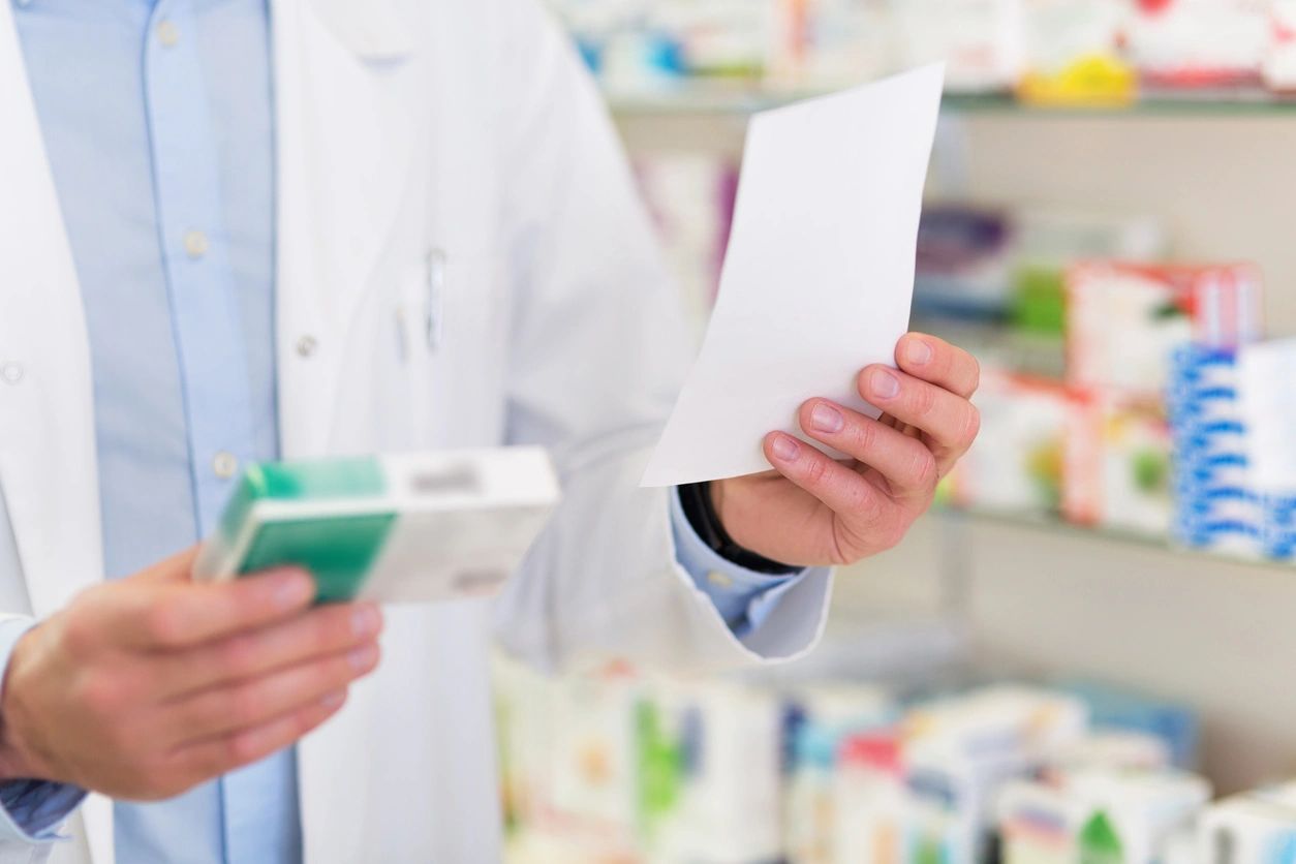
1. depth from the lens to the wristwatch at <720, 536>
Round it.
The wristwatch at <720, 536> sits about 1.1 metres away.
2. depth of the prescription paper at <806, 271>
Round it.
The prescription paper at <806, 271> sits about 0.9 metres away.
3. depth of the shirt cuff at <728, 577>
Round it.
The shirt cuff at <728, 577> sits about 1.1 metres away.
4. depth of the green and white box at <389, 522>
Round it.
The green and white box at <389, 522> sits about 0.8 metres away.
